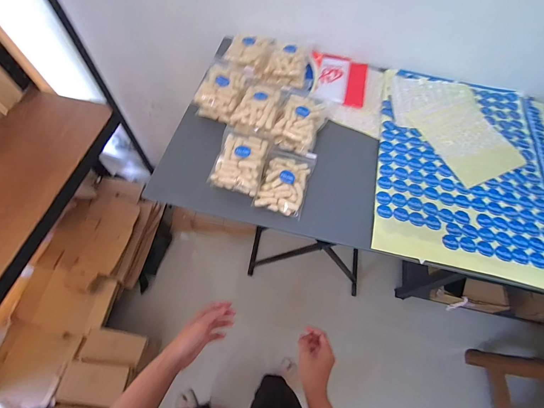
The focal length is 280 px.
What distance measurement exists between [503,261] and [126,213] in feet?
4.172

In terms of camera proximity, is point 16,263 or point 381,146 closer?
point 381,146

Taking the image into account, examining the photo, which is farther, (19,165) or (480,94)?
(19,165)

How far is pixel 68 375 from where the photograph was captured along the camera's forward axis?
3.237ft

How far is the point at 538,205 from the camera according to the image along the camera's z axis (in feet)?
1.793

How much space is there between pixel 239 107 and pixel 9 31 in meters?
0.912

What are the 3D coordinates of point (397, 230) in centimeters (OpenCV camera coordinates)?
(22.7, 4.7, 51.1)

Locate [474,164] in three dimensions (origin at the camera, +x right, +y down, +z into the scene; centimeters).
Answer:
(41.7, -8.3, 58.2)

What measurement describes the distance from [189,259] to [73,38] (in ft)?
3.709

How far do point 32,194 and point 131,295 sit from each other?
66.4cm

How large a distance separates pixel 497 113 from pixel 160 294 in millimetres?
1612

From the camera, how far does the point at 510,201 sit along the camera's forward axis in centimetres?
54.8

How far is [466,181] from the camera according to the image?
22.06 inches

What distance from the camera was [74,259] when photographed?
1.185m

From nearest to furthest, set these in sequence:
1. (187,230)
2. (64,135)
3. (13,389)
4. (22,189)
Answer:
(22,189) < (64,135) < (13,389) < (187,230)

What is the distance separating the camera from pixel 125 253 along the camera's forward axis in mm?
1185

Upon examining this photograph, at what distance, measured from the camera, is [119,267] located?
1.166m

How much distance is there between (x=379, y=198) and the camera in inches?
21.29

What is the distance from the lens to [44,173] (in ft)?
2.580

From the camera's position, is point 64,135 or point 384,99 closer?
point 384,99

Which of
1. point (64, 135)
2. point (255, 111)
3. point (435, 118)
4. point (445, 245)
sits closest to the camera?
point (445, 245)

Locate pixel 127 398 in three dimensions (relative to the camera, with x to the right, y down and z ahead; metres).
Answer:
(-0.192, 0.258, 0.374)

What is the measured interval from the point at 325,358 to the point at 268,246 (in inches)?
41.75
